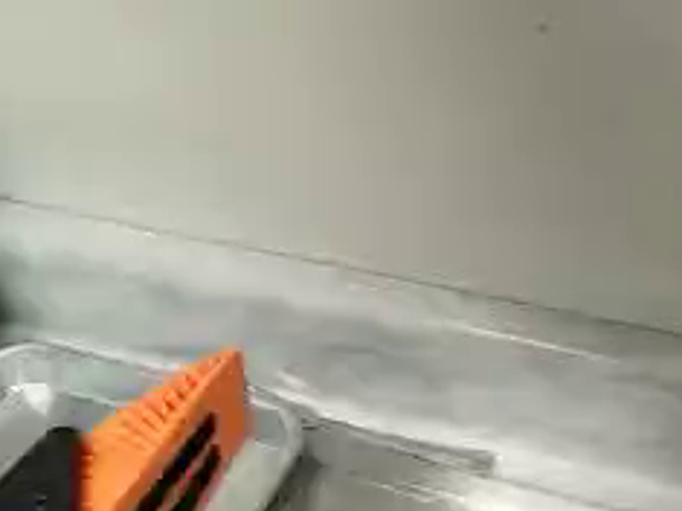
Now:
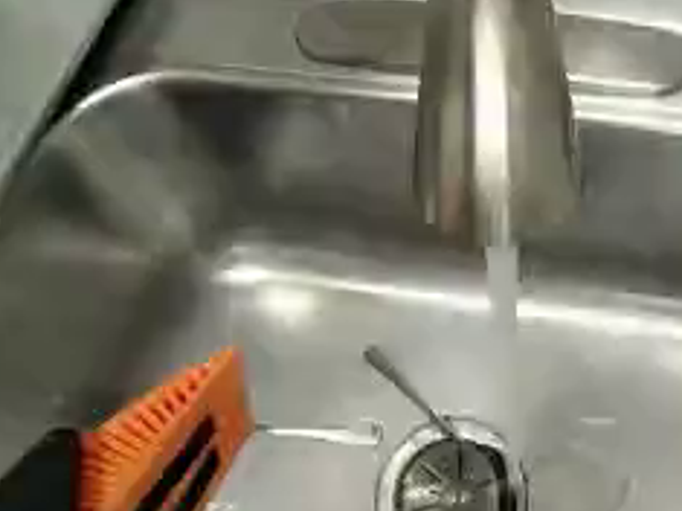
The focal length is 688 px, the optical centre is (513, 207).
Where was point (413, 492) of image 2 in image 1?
out of view
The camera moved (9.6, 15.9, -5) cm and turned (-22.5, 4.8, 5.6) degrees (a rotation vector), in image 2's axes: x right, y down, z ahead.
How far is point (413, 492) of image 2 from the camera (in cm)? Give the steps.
Same point in image 1: out of view, so can't triangulate
Estimated depth ≈ 50.5 cm
